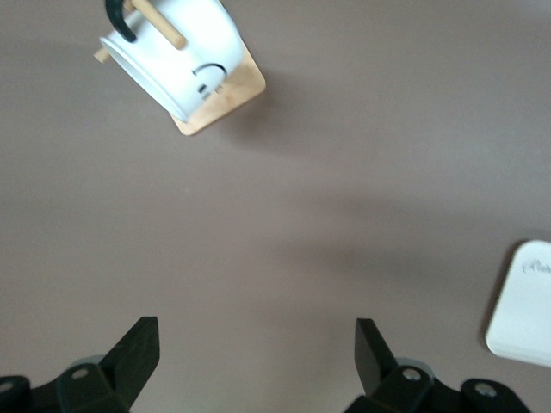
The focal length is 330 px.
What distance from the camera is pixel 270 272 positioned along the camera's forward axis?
597 mm

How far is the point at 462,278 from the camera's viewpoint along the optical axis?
595 millimetres

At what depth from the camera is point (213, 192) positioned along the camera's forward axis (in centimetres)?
57.6

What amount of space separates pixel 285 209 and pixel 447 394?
0.48 m

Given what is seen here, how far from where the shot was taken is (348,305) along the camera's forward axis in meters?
0.60

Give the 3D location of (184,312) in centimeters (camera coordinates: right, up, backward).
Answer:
(-17.2, -18.8, -61.0)

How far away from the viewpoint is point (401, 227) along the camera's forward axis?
582 millimetres

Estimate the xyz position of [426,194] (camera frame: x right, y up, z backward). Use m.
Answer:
(0.255, 0.026, -0.573)

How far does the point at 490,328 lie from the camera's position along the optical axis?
1.978ft

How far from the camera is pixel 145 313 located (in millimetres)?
611

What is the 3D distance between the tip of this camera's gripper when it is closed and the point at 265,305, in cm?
45.6

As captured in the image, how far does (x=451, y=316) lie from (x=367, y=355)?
1.877ft

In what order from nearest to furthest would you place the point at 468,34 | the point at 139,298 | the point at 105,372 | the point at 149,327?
1. the point at 105,372
2. the point at 149,327
3. the point at 468,34
4. the point at 139,298

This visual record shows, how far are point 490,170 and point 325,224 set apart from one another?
296mm

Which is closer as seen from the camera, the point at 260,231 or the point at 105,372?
the point at 105,372

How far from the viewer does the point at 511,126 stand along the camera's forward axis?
553 millimetres

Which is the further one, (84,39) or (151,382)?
(151,382)

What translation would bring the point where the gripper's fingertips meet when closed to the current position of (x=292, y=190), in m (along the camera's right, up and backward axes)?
(0.034, 0.096, -0.410)

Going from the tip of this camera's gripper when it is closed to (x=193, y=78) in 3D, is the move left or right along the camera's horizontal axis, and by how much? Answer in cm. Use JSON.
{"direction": "left", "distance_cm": 6.1}

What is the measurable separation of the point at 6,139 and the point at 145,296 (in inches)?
14.09

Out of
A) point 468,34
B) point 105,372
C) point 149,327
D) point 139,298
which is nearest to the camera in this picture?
point 105,372

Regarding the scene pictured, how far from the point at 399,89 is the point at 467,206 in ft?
0.77

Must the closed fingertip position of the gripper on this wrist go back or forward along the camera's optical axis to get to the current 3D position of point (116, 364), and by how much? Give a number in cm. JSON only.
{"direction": "back", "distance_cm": 5.0}

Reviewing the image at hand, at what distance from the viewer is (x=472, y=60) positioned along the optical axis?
53.8 cm

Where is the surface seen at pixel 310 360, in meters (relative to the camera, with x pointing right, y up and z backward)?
(0.060, -0.281, -0.623)

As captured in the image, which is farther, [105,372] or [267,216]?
[267,216]

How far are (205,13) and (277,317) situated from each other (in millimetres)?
498
